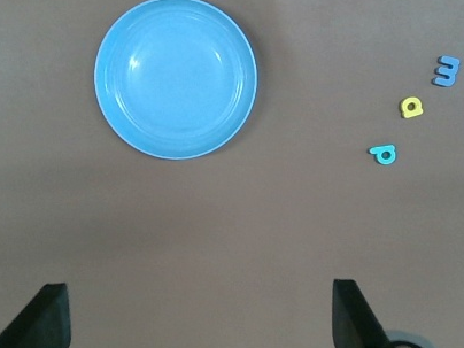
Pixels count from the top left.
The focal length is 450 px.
How far ahead, along the approach direction, is the blue plate located at (x=175, y=64) from the gripper fingers?
A: 24.0 cm B: 40.2 cm
B
With depth held fixed, what translation aligns the gripper with the blue plate located at (x=175, y=64)?
A: left: 6.0 cm, up: 9.7 cm B: left: 6.0 cm, down: 9.7 cm C: right: 6.0 cm, down: 9.7 cm D: right: 6.0 cm, up: 9.7 cm
A
